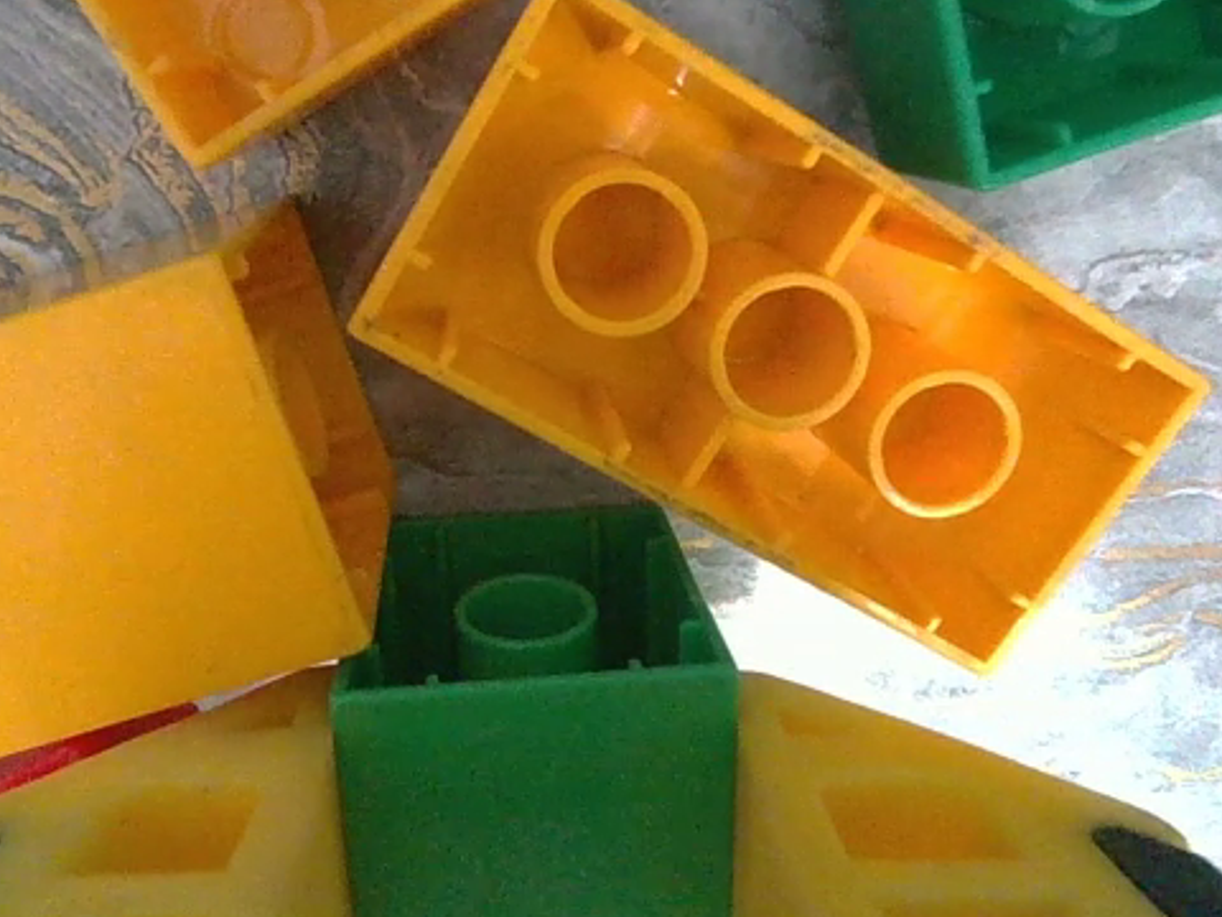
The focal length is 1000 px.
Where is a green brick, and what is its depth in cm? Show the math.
Position in the image: (535, 717)
Edges: (337, 736), (734, 736)
Apparent size = 734 − 337 = 397 px
Physical size ≈ 3.0 cm
Distance from the camera = focal length × physical size ÷ apparent size = 1000 × 3.0 ÷ 397 = 7.6 cm
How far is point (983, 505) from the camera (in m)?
0.087
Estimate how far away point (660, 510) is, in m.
0.101
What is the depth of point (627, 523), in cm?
10.0
